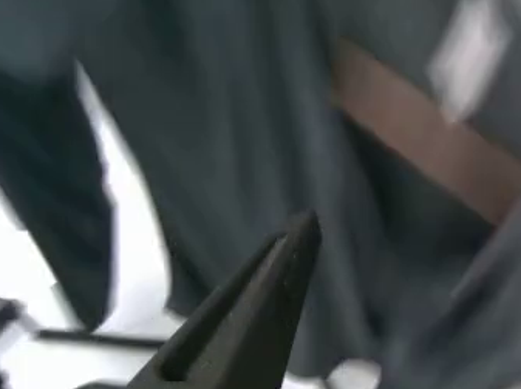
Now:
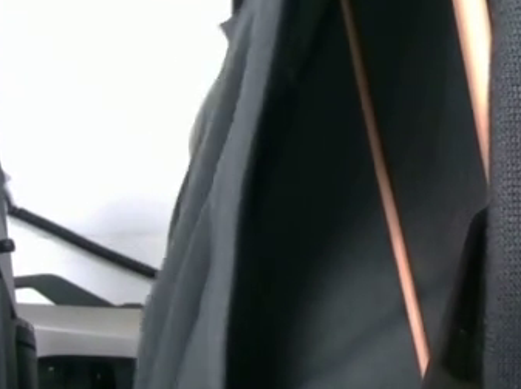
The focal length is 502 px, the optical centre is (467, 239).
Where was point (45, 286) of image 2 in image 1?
out of view
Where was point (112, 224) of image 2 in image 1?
[136, 312]
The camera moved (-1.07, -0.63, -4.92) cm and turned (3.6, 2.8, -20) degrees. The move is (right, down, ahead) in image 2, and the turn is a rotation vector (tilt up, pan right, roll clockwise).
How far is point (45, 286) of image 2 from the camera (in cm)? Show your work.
Match in image 1: out of view, so can't triangulate
Depth by eye ~ 73.7 cm
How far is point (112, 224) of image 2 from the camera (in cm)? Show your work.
Match in image 1: (136, 312)
Lens distortion: small
With the camera's turn undone = (136, 312) rotated by (-3.6, -2.8, 20) degrees = (88, 220)
Disparity in x = 88 - 112 = -24 px
Pixels from centre = 88 - 467 = -379 px
Depth = (focal length * move right - pixels from centre * move ahead) / disparity = (502 * (-1.07) - (-379) * (-4.92)) / (-24) = (-537.14 - 1864.68) / (-24) = -2401.82 / (-24) = 100.1 cm
